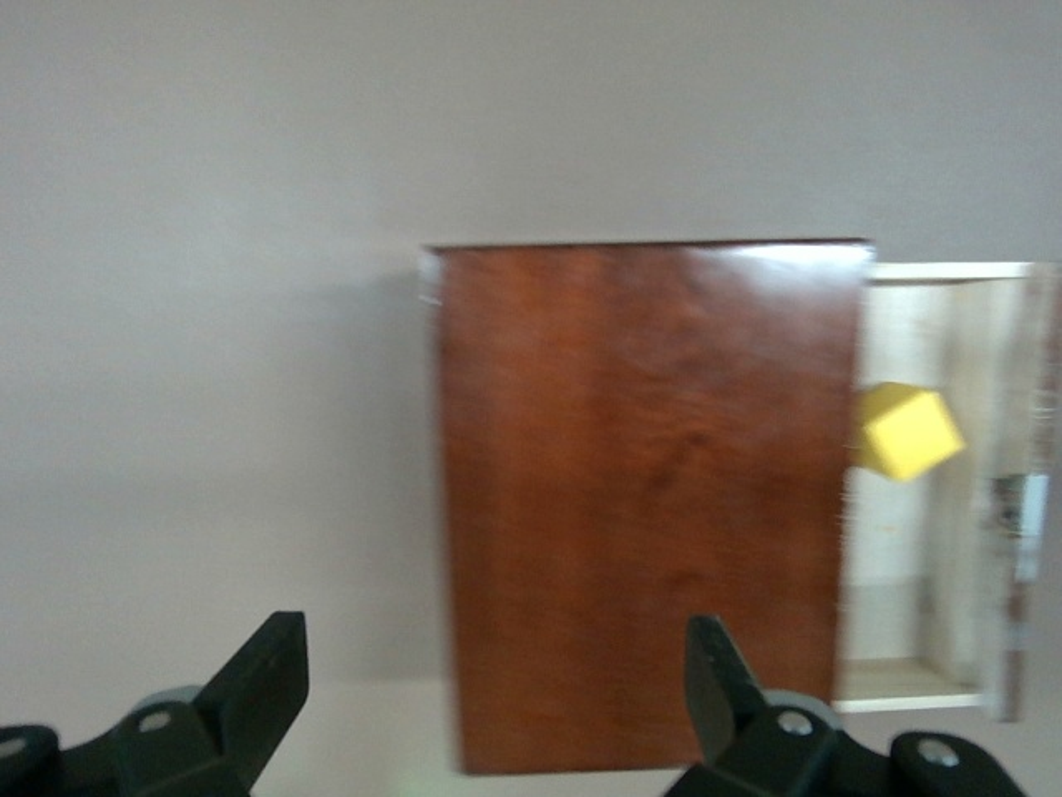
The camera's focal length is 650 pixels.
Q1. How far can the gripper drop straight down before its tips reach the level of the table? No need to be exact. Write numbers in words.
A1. forty-four centimetres

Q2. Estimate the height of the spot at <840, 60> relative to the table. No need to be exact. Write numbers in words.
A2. zero centimetres

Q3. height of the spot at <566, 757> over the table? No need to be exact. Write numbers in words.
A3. twenty-one centimetres

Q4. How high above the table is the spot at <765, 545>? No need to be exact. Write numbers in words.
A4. twenty-one centimetres

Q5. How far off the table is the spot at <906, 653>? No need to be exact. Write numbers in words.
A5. twelve centimetres

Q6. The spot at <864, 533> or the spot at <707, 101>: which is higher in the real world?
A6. the spot at <864, 533>

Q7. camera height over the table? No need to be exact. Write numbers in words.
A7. fifty-nine centimetres

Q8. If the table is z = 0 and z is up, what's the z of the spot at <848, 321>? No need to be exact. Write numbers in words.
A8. twenty-one centimetres

